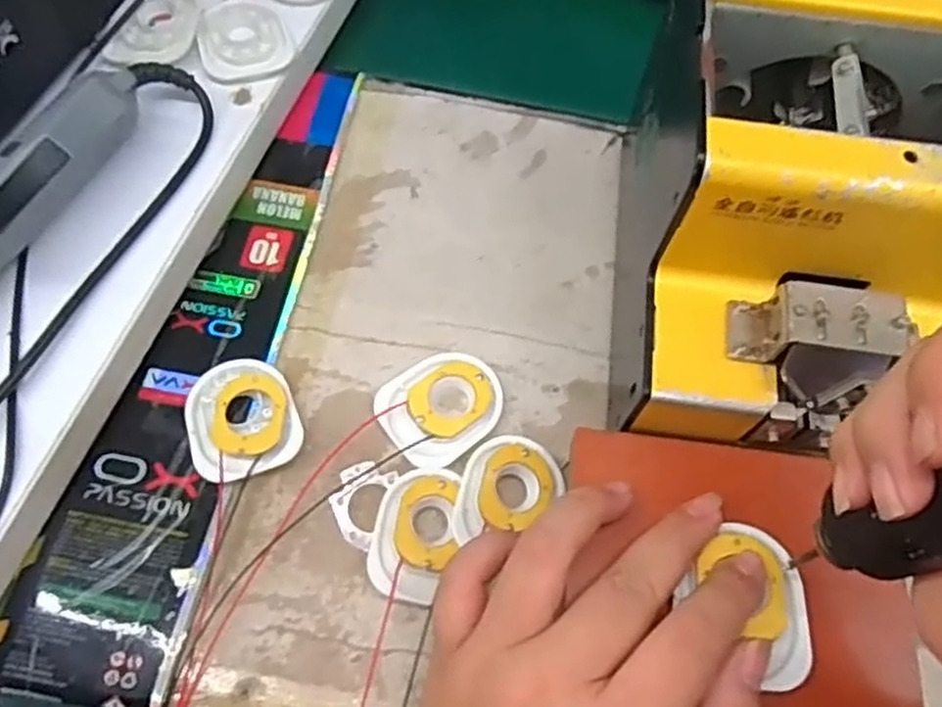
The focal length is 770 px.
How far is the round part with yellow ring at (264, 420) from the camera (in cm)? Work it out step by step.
Edges: (240, 359), (240, 479)
Physical size ≈ 5.6 cm
Apparent size = 479 − 359 = 120 px
Distance from the camera = focal length × physical size / apparent size = 770 × 5.6 / 120 = 35.9 cm
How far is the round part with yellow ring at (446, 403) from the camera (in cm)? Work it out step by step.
Edges: (393, 444), (491, 368)
Physical size ≈ 5.9 cm
Apparent size = √((491 − 393)² + (444 − 368)²) = 124 px
Distance from the camera = focal length × physical size / apparent size = 770 × 5.9 / 124 = 36.6 cm
